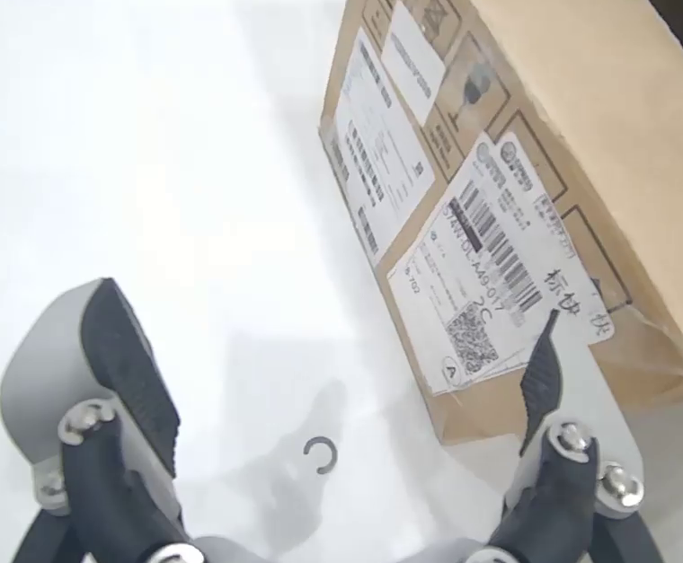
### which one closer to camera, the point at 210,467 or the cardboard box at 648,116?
Of the two, the point at 210,467 and the cardboard box at 648,116, the one nearest the camera is the cardboard box at 648,116.

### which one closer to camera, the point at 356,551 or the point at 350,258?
Of the two, the point at 356,551 and the point at 350,258, the one nearest the camera is the point at 356,551.

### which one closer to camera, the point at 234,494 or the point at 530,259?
Of the two, the point at 234,494 and the point at 530,259, the one nearest the camera is the point at 530,259.

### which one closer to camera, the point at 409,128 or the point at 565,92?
Of the two, the point at 409,128 and the point at 565,92, the one nearest the camera is the point at 565,92.

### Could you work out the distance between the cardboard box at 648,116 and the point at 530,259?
Taking depth into account, the cardboard box at 648,116 and the point at 530,259 are 6.2 cm apart.

